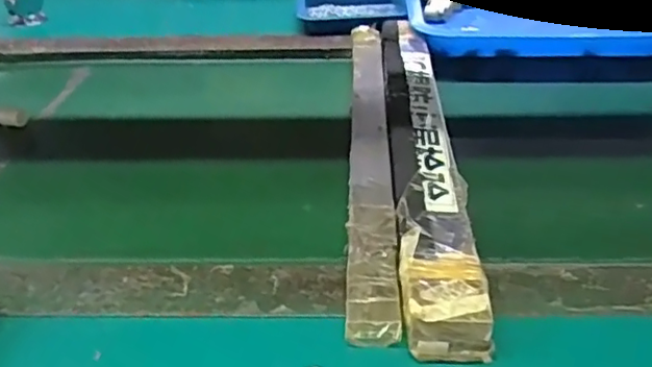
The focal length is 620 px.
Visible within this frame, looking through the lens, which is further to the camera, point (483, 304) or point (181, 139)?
point (181, 139)

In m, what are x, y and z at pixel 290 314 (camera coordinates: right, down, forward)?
(-0.023, 0.085, 0.402)

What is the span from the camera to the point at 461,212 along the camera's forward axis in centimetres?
44.3

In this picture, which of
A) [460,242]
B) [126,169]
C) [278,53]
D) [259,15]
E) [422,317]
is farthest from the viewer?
[259,15]

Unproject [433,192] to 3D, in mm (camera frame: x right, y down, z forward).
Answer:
(80, 7, 462)

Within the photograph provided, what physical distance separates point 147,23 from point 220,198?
0.493m

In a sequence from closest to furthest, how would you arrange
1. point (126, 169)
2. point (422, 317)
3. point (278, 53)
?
point (422, 317) → point (126, 169) → point (278, 53)

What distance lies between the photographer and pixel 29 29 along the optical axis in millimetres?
902

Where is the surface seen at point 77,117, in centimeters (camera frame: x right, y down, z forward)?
(-26.8, -7.1, 66.7)

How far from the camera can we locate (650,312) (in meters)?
0.392

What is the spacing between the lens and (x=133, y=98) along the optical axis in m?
0.723

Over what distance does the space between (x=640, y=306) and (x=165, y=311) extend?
0.308m

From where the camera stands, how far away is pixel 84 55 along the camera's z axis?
31.60 inches

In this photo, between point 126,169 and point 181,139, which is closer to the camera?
point 126,169

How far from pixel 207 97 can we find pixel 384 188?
0.349 m

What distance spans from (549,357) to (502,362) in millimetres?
28

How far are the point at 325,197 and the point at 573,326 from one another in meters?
0.222

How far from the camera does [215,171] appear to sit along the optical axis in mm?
587

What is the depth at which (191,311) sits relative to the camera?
407 mm

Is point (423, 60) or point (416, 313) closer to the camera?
point (416, 313)

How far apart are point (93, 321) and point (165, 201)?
0.200 metres

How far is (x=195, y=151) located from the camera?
2.234 feet

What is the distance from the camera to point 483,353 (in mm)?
356
